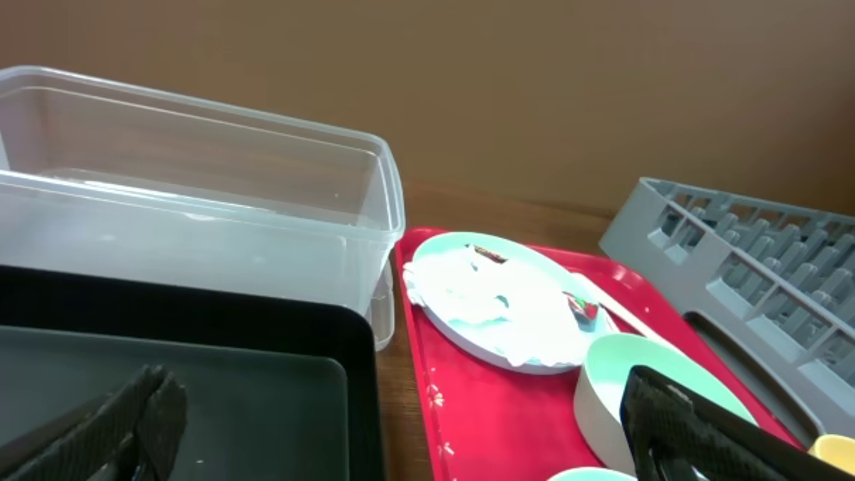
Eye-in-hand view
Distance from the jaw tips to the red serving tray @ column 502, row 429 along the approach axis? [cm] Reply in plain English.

Along the gripper's pointing direction, the red serving tray @ column 502, row 429 lies ahead of the fingertips by 14.7 cm.

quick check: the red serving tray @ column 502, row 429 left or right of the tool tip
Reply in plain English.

To bring the tool in line with the red serving tray @ column 502, row 429, nudge it right.

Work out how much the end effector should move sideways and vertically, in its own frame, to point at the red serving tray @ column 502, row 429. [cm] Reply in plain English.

In the gripper frame, pointing the fingers straight at the red serving tray @ column 502, row 429 calls for a shift of 6.7 cm right and 18.6 cm down.

